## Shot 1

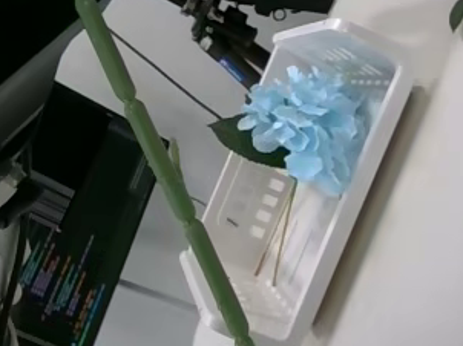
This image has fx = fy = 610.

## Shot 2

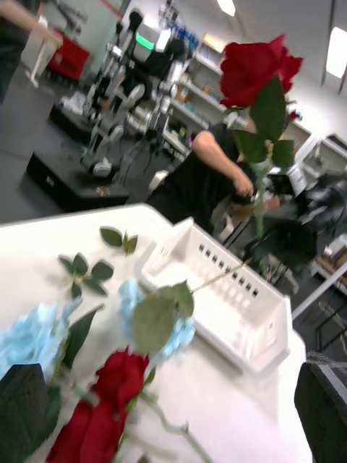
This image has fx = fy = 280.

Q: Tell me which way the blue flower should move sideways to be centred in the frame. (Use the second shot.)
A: right
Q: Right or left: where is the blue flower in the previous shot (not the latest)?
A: right
